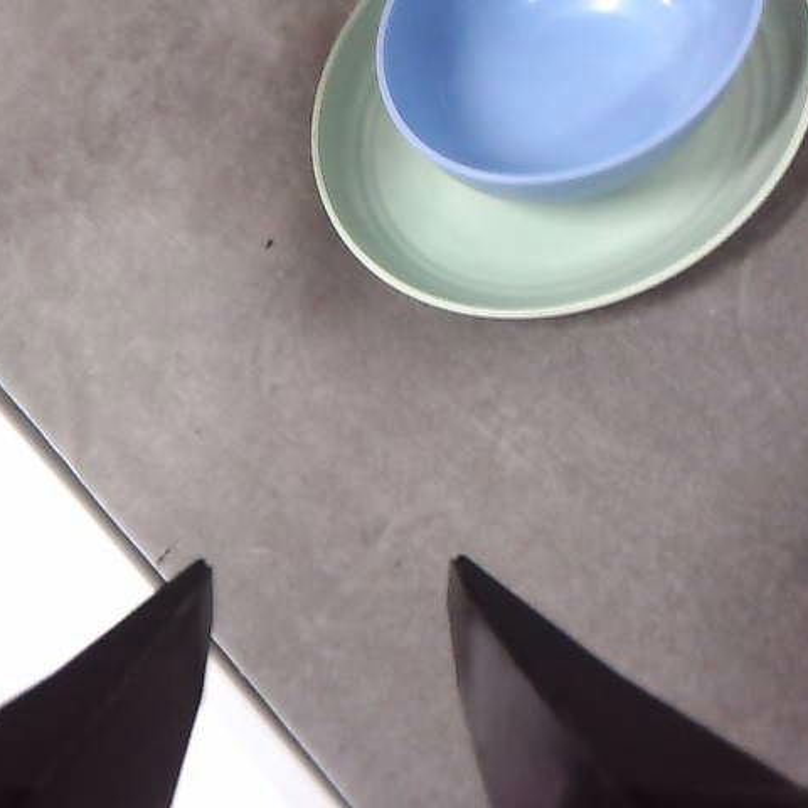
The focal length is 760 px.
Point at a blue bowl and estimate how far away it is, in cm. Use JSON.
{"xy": [539, 100], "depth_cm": 32.9}
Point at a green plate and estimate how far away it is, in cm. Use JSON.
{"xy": [465, 251], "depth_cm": 32.7}
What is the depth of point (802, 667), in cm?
24.9
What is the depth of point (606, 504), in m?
0.284
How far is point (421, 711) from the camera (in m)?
0.292
